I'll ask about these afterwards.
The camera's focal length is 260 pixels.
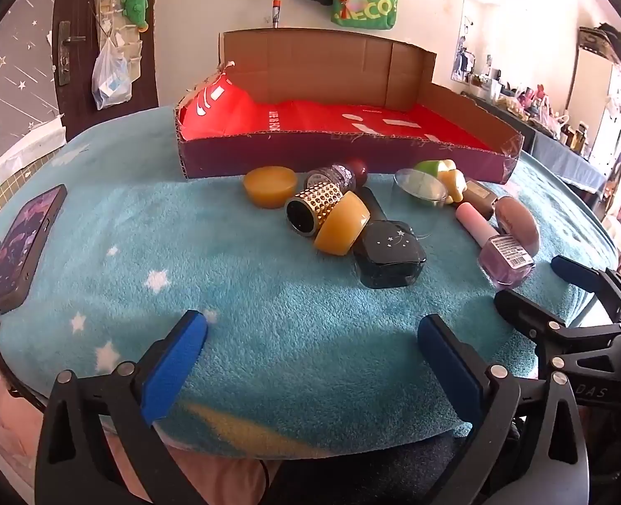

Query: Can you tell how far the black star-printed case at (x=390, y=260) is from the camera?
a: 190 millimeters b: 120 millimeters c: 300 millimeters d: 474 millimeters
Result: b
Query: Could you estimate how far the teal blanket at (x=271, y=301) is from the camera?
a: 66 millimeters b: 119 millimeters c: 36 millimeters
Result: b
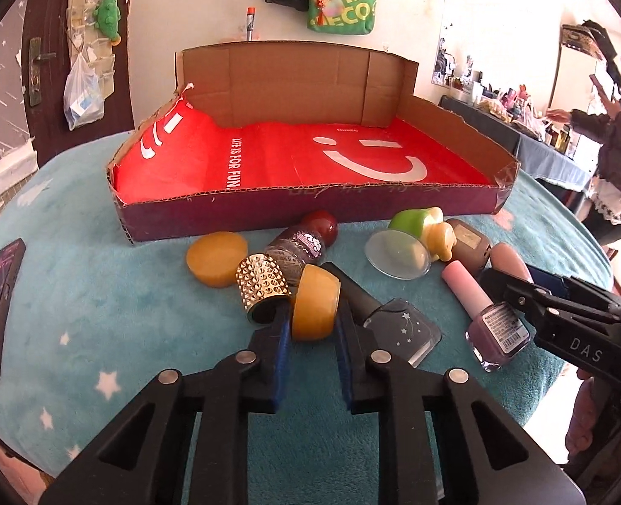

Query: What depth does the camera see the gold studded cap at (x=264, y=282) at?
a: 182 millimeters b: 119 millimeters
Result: b
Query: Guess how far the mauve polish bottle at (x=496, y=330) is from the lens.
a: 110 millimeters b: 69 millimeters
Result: a
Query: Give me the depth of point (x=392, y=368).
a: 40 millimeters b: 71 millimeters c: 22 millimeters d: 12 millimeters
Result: b
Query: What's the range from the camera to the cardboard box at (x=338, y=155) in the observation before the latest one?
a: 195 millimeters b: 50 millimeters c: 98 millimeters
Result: a
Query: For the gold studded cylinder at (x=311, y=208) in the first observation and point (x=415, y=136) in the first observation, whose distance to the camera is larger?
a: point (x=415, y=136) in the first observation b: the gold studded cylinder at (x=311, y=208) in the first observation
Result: a
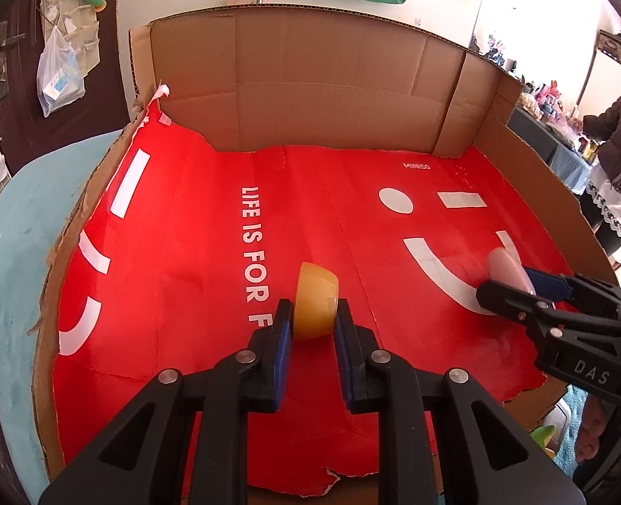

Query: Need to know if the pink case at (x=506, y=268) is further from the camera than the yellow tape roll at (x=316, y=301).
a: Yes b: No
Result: a
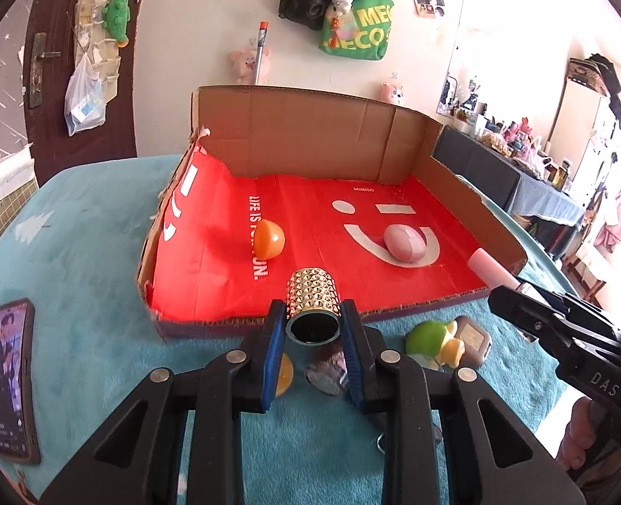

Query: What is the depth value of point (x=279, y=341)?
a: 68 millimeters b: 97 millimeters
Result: b
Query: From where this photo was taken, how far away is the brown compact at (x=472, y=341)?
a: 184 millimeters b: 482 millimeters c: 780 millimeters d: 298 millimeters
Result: a
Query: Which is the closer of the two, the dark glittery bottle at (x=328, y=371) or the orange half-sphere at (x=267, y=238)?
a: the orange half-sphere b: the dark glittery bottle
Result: b
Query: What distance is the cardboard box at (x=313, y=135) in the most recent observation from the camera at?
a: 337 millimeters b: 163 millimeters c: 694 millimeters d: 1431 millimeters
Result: a
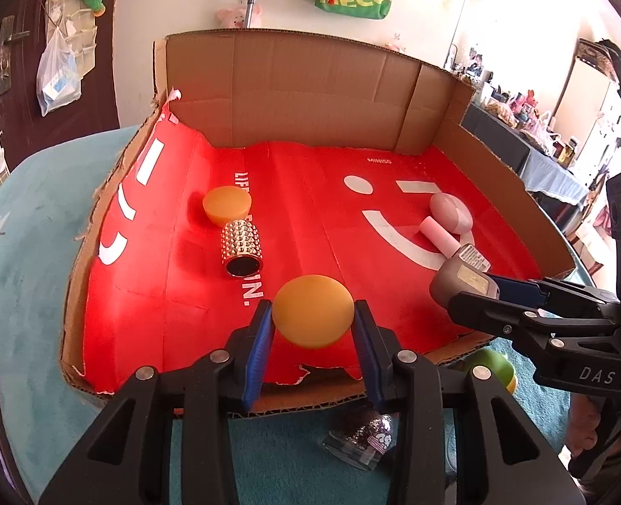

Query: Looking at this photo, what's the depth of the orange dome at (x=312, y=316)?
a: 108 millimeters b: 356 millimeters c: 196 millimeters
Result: a
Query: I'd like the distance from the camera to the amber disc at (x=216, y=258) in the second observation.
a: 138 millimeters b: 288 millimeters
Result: a
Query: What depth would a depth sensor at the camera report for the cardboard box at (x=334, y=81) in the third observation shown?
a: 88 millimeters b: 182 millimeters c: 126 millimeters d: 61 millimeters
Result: b
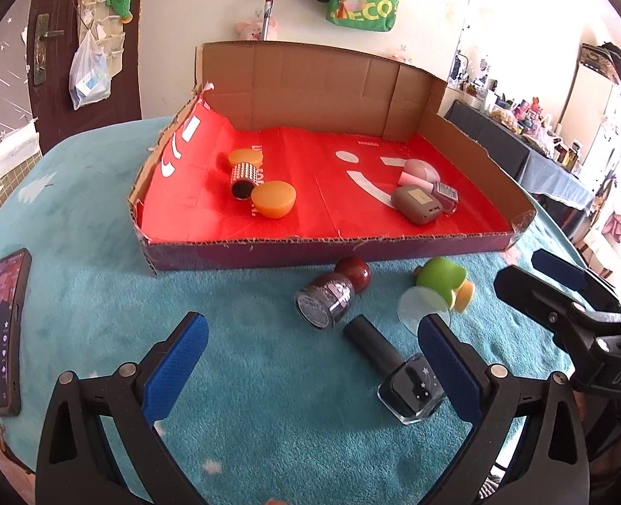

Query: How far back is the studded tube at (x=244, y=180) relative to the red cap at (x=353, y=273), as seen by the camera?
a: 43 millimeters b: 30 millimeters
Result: a
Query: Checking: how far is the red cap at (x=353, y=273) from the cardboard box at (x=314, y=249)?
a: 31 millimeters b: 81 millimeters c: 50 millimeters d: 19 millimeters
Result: a
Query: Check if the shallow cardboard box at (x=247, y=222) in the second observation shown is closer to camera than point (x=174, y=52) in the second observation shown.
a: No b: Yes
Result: b
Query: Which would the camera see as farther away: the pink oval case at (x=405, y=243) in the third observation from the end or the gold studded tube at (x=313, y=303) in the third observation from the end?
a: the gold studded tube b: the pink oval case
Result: b
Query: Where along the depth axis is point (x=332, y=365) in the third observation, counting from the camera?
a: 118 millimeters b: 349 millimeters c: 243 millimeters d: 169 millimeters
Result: a
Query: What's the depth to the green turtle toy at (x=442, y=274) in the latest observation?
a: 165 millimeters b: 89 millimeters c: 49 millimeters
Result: a
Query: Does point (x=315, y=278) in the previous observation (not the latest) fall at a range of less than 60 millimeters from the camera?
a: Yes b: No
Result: b
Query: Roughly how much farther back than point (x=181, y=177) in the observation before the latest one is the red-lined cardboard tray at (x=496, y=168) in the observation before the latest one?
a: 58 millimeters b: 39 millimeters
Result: b
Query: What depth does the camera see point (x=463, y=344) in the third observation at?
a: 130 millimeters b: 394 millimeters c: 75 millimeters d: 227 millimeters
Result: a
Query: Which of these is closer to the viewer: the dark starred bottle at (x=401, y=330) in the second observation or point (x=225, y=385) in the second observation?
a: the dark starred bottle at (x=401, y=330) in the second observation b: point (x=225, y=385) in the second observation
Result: b
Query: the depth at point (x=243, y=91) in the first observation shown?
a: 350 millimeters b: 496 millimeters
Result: a
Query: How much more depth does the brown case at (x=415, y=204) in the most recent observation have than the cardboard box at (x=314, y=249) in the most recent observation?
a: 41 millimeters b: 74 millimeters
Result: b
